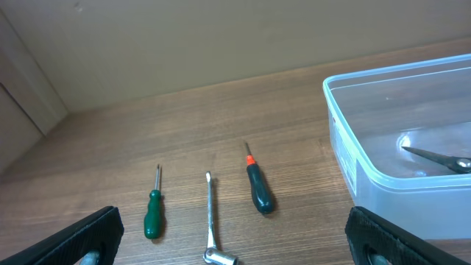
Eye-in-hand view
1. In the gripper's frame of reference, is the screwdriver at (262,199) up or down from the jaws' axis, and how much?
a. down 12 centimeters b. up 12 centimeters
a.
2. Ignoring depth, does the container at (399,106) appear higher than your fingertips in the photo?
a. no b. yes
b.
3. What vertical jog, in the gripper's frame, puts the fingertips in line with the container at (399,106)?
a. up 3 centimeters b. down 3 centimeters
b.
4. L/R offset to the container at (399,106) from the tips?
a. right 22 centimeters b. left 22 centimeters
a.
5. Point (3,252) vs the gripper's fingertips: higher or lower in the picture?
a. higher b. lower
b.
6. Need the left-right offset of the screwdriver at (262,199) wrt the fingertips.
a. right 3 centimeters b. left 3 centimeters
a.
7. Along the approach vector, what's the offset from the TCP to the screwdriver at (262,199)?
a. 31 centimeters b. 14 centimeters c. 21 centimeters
b.
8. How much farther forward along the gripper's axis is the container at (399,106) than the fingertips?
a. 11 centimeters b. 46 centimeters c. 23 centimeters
c.
